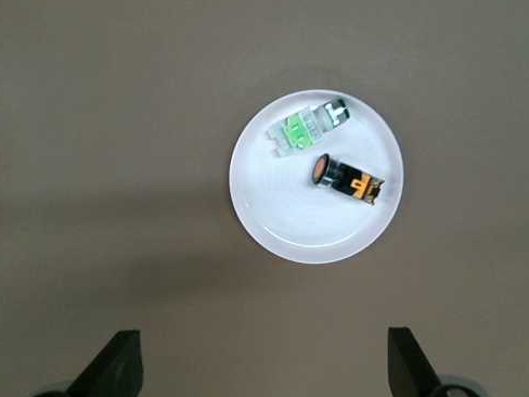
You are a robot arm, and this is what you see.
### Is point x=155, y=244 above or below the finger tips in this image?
above

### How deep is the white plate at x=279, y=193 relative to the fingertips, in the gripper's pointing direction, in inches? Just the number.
11.6

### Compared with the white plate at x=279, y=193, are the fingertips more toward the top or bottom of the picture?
bottom

